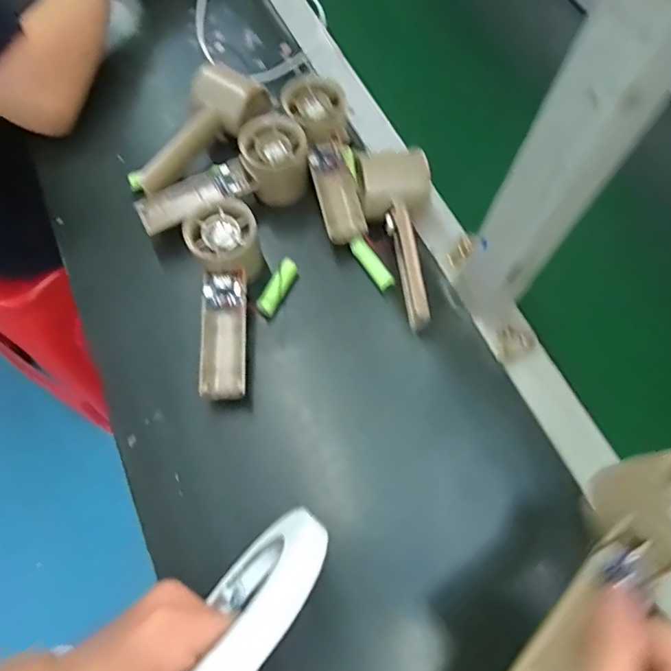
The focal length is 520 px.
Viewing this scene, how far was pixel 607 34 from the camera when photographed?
230mm

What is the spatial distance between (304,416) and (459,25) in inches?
22.66

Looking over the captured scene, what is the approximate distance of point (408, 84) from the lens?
28.90 inches

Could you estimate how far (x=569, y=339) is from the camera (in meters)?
0.483

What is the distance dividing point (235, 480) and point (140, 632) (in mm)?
209

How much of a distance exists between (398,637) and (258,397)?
9.31 inches

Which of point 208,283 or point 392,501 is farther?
point 392,501

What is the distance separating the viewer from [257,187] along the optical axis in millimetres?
458

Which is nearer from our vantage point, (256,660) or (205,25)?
(256,660)

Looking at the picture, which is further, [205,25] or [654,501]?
[205,25]

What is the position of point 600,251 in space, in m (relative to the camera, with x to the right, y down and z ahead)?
(0.242, -0.077, 0.472)

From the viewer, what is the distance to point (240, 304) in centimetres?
41.4

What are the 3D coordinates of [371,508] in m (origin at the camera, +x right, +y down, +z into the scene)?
(0.033, 0.159, 0.475)

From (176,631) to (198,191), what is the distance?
34.2cm

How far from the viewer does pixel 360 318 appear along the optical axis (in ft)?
1.489

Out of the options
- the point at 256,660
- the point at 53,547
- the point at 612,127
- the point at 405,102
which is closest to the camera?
the point at 256,660

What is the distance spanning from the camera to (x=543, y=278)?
0.485 meters

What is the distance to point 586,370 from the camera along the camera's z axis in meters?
0.476

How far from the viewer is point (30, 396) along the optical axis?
50.39 inches

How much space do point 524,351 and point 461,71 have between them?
48.6 centimetres

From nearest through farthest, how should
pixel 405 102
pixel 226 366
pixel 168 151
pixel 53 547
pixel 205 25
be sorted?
pixel 226 366 < pixel 168 151 < pixel 205 25 < pixel 405 102 < pixel 53 547

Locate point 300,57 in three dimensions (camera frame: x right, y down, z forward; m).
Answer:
(-0.037, -0.296, 0.551)

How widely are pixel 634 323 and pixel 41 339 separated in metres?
0.846
